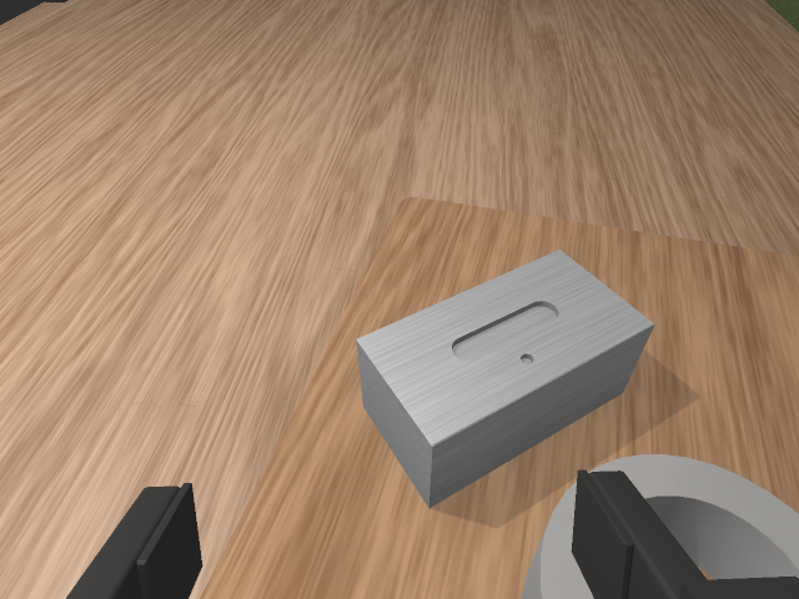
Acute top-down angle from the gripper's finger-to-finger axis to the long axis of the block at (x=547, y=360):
28°
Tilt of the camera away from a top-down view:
45°
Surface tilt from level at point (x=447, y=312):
0°
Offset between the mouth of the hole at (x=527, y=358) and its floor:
0.3 centimeters
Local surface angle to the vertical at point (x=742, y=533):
0°
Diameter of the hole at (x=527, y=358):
0.6 centimeters
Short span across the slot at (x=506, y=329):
1.5 centimeters
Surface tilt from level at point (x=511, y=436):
90°
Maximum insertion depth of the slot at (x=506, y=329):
0.4 centimeters
